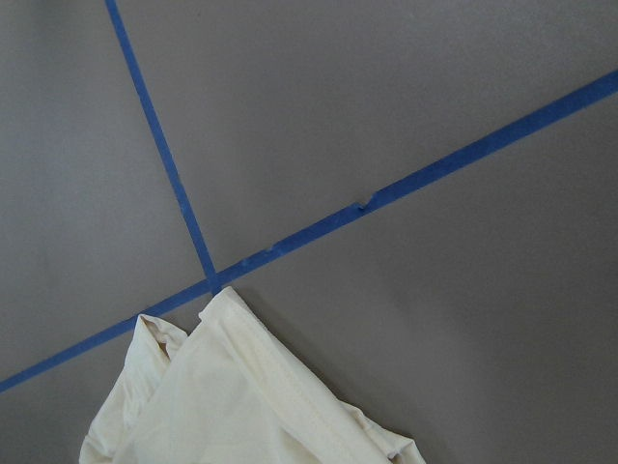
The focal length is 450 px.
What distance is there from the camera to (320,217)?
289 mm

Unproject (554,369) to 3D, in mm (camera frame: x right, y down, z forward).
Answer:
(127, 72, 232)

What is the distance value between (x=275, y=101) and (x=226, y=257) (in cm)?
11.6

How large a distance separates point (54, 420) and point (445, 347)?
37.1 cm

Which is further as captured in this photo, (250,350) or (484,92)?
(250,350)

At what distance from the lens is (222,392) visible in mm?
318

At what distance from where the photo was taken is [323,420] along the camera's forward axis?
0.284 meters

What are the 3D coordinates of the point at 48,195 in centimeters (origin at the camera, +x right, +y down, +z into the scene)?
(-24.3, -3.2, 41.5)

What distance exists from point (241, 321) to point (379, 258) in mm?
104

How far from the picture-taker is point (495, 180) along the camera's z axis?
243 millimetres

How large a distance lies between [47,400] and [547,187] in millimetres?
454

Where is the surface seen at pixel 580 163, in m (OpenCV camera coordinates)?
(0.137, -0.034, 0.225)

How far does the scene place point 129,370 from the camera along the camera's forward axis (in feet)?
1.171

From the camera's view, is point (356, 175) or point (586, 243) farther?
point (356, 175)

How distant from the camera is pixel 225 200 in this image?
32.2cm

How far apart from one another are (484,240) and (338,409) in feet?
0.448

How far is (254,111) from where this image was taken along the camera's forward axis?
0.310m

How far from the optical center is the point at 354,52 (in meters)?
0.275

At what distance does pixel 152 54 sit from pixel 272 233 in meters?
0.181

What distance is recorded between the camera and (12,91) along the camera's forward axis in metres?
0.439

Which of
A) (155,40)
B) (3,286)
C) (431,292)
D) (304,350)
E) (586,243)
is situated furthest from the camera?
(3,286)

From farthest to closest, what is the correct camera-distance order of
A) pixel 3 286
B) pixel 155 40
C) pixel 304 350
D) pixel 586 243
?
pixel 3 286 > pixel 155 40 > pixel 304 350 > pixel 586 243

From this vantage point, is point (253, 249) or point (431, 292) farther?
point (253, 249)
